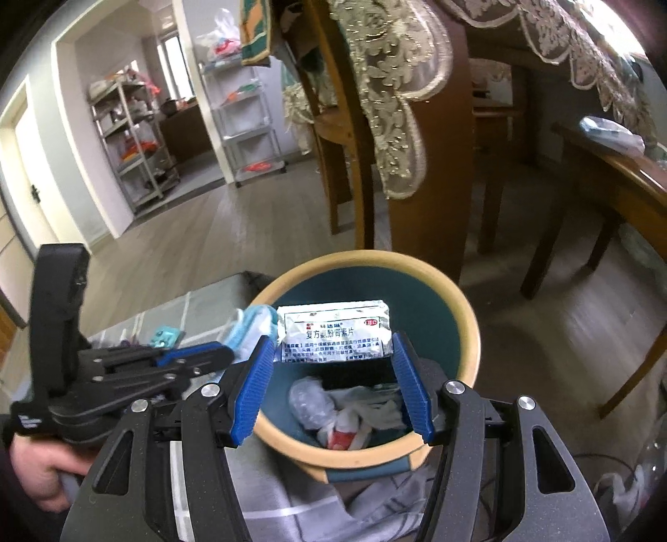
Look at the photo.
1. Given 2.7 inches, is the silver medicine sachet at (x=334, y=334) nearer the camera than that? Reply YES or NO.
NO.
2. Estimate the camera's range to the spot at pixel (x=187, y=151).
108.6 inches.
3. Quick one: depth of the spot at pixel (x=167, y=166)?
86.1 inches.
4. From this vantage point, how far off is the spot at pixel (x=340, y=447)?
11.7 inches.
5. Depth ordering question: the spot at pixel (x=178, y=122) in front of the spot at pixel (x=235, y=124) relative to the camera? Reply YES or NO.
NO.
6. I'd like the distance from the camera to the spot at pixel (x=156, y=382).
4.2 inches.
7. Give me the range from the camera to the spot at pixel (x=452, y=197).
11.9 inches.
